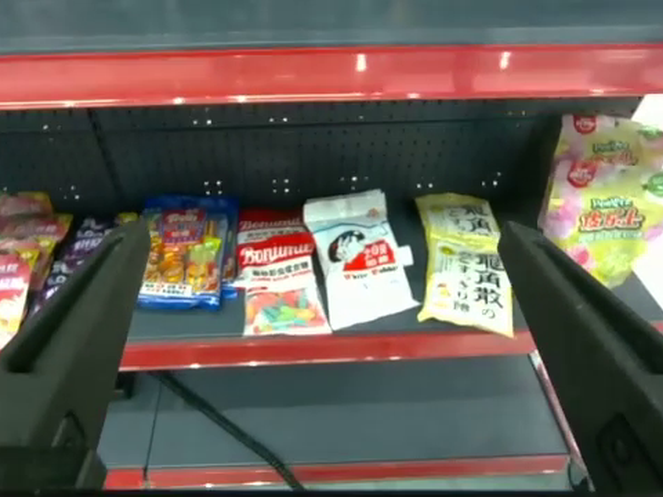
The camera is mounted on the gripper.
Depth-wise, which is further back, the spot at pixel (x=522, y=195) or the spot at pixel (x=24, y=221)?

The spot at pixel (x=522, y=195).

Distance from the spot at pixel (x=522, y=195) to the spot at pixel (x=129, y=471), in cm?

94.0cm.

Checking: how far is the spot at pixel (x=129, y=471) from my camera right now, in cm?

86.8cm.

Answer this for the image: the spot at pixel (x=452, y=115) closer to the camera than the spot at pixel (x=452, y=459)?

Yep.

Camera-to-spot at pixel (x=134, y=210) range, in cm?

80.9cm.

please estimate depth for the spot at pixel (x=466, y=152)
Use cm.

81.0cm.

Say how far the spot at pixel (x=466, y=152) is from the spot at pixel (x=24, y=221). Use cm.

78.1cm.

